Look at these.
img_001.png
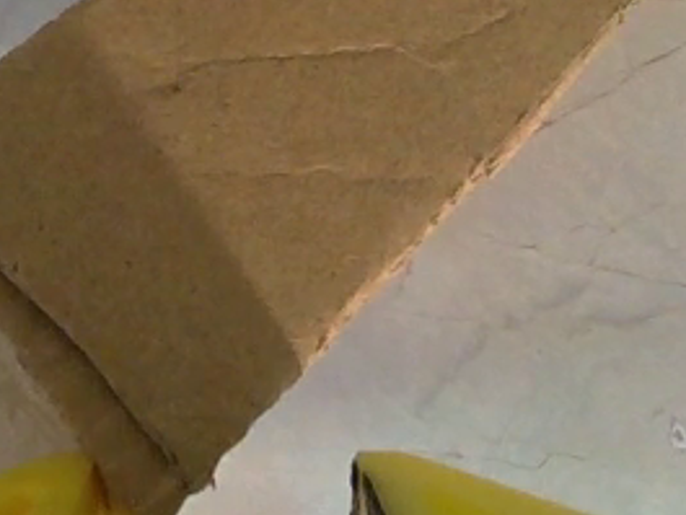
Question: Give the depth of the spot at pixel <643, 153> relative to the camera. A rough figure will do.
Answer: 22 cm

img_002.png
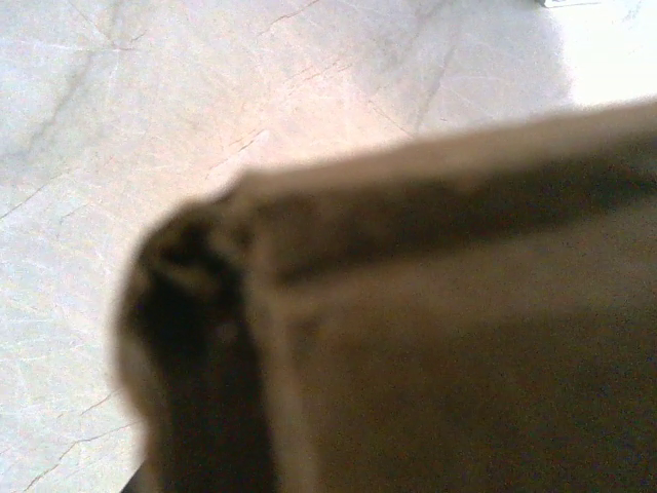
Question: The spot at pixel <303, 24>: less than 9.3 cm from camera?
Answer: no

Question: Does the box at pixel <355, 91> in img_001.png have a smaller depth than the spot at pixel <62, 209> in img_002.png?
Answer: yes

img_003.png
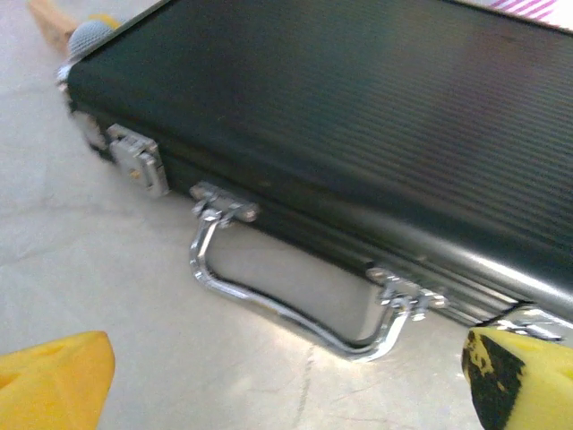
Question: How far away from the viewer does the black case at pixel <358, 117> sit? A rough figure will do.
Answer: 16 cm

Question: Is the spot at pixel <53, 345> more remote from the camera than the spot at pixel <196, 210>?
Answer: no

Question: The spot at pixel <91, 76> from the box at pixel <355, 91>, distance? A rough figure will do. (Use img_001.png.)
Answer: 3 cm

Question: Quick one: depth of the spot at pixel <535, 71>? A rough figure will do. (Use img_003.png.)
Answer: 19 cm

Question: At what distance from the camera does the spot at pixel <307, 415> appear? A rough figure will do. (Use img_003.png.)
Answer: 15 cm

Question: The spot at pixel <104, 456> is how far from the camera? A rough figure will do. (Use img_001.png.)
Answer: 9 cm

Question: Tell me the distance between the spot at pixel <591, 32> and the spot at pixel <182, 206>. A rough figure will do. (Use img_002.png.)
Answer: 35 cm

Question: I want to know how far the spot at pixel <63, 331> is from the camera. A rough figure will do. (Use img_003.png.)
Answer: 16 cm

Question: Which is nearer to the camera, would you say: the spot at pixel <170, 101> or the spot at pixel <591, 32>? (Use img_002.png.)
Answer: the spot at pixel <170, 101>

